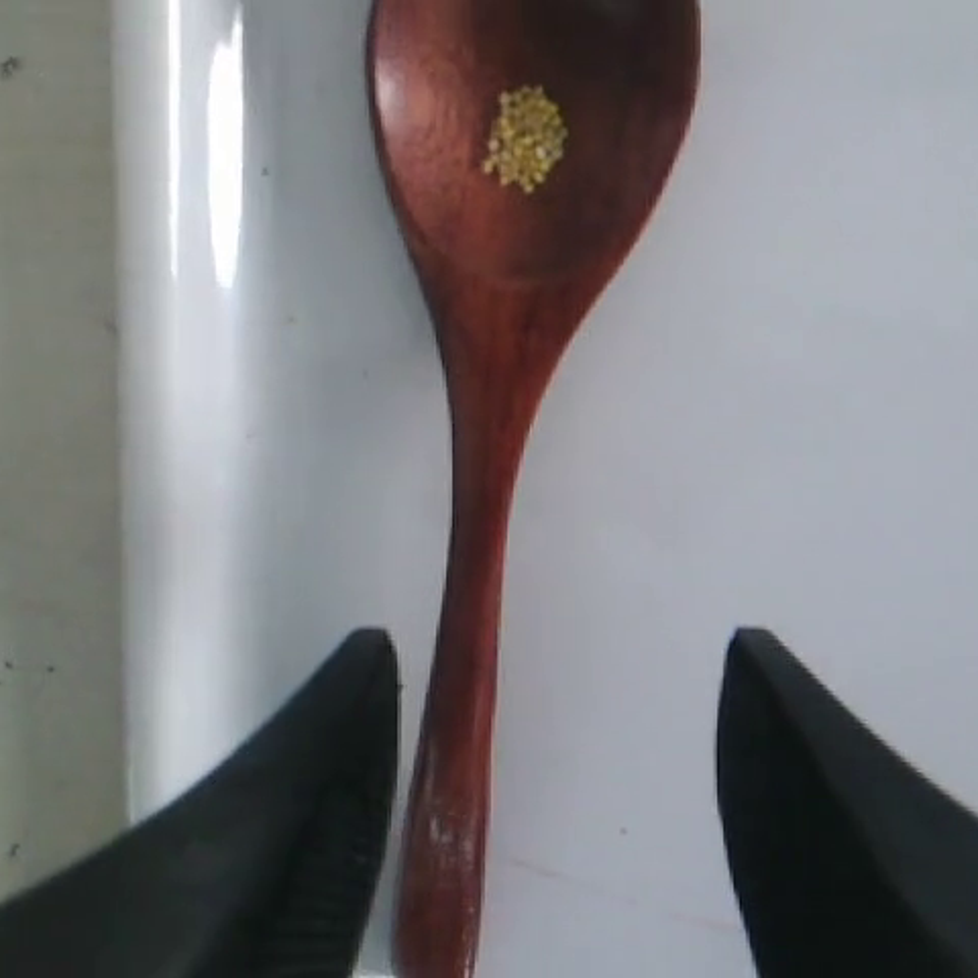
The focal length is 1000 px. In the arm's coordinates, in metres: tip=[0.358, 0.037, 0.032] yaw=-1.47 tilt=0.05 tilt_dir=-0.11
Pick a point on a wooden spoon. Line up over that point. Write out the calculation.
Wooden spoon: pixel (514, 265)
Where the gripper would land: (561, 560)
Gap right in the picture ≈ -0.008 m
Gap up in the picture ≈ 0.049 m
Picture right, in the arm's axes = (cos(yaw), sin(yaw)) = (cos(-1.47), sin(-1.47)) = (0.101, -0.995)
Picture up, in the arm's axes = (-sin(yaw), cos(yaw)) = (0.995, 0.101)
Move = gap right · picture right + gap up · picture up = -0.008 · (0.101, -0.995) + 0.049 · (0.995, 0.101) = (0.048, 0.013) m
Goal = tip + move = (0.358, 0.037) + (0.048, 0.013) = (0.406, 0.050) m
Length of the move = √(0.048² + 0.013²) = 0.050 m
Lined up before moving (within 0.02 m)? 0.050 ≥ 0.02, so no
